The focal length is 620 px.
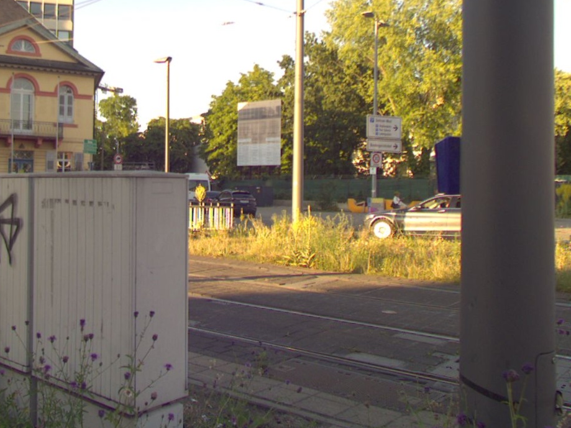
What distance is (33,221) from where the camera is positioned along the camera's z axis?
3.16m

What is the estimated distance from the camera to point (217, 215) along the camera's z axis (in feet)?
60.5

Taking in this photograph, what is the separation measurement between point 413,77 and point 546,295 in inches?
1931

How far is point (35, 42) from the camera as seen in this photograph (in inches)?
1421

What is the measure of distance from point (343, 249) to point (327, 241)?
0.52m

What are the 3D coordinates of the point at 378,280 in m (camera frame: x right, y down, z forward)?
(1.44, 1.03, 10.68)

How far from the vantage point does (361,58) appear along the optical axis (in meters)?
57.9

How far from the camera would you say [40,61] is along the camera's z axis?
3638 cm

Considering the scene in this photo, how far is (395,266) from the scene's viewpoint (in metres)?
11.6

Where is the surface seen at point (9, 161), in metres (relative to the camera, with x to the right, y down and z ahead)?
(-16.86, -3.03, 35.59)

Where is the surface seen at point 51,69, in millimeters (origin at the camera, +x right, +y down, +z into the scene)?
(-14447, -8692, 36344)

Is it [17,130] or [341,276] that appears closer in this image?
[341,276]

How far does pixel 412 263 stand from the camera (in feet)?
41.5

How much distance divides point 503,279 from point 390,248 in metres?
3.84

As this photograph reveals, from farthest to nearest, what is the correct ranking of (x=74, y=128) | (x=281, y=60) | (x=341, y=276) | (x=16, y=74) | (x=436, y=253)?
(x=281, y=60)
(x=74, y=128)
(x=16, y=74)
(x=436, y=253)
(x=341, y=276)

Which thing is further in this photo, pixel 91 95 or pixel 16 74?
pixel 91 95

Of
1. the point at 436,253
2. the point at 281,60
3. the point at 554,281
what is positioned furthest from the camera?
the point at 281,60

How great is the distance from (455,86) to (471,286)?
52.1m

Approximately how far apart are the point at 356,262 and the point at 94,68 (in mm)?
31287

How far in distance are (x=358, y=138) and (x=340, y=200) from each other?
1643 centimetres

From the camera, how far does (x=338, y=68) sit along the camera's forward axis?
67.1 meters

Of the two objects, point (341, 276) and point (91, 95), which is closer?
point (341, 276)

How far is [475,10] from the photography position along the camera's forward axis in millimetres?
2116
